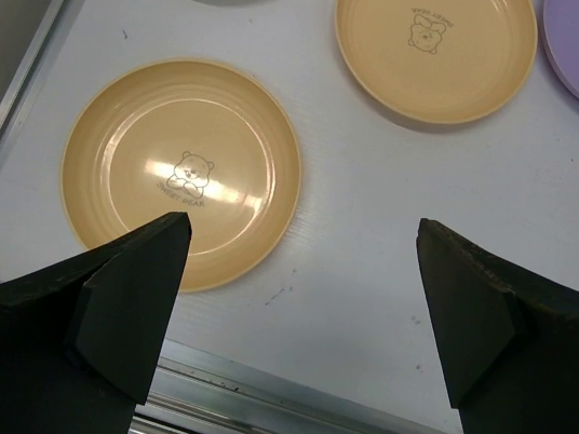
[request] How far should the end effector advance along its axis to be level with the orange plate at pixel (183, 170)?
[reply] 161 mm
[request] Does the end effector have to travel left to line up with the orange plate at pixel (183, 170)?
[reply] Yes
